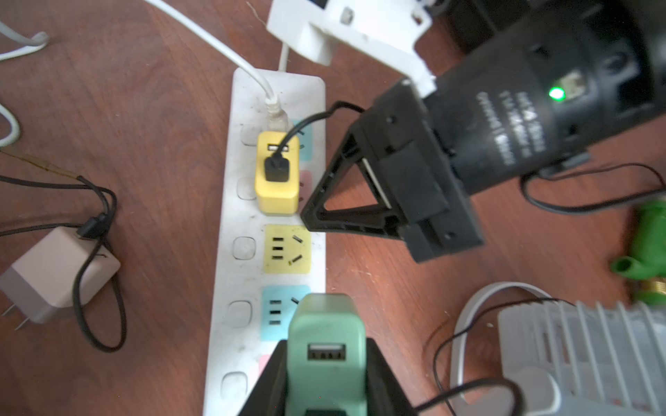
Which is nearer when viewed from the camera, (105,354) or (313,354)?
(313,354)

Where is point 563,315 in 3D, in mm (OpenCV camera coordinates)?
(140, 60, 139)

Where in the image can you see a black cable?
(276, 169)

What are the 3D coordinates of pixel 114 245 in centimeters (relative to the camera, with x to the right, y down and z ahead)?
(-16.7, 2.7, 18.0)

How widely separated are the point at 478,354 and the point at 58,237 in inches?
13.15

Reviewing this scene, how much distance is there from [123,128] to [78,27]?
0.329 ft

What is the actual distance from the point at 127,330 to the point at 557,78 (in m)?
0.28

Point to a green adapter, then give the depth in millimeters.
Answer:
[325, 323], 73 millimeters

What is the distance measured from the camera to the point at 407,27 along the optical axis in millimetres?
101

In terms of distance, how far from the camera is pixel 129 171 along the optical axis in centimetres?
19.2

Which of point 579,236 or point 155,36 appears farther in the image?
point 579,236

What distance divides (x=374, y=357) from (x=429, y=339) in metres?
0.16

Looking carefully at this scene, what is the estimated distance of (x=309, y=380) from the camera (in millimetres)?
72

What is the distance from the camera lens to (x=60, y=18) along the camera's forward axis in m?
0.20

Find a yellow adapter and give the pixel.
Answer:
(277, 195)

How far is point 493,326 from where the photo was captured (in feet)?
0.71

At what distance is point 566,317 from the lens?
0.14m

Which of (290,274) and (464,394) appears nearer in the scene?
(290,274)

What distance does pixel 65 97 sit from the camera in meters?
0.19

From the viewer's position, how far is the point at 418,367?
0.20 meters

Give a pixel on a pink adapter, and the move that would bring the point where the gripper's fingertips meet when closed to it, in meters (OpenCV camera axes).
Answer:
(60, 273), offset (-0.173, -0.012, 0.054)
